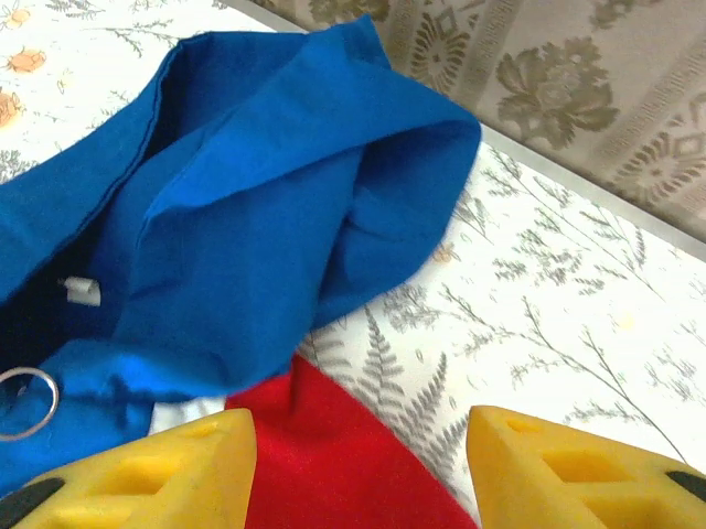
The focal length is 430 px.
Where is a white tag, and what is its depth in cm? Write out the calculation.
Pixel: (79, 291)
Endpoints: (65, 288), (100, 294)
Size in pixels = √((100 - 65)² + (294 - 288)²) = 36 px
True size ≈ 1.5 cm
Distance from the camera = focal length · true size / size in pixels = 430 · 1.5 / 36 = 17.9 cm
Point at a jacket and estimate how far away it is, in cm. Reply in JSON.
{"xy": [254, 198], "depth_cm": 18.0}
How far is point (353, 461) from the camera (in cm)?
16.5
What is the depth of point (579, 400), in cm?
20.1
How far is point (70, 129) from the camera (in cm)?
24.1
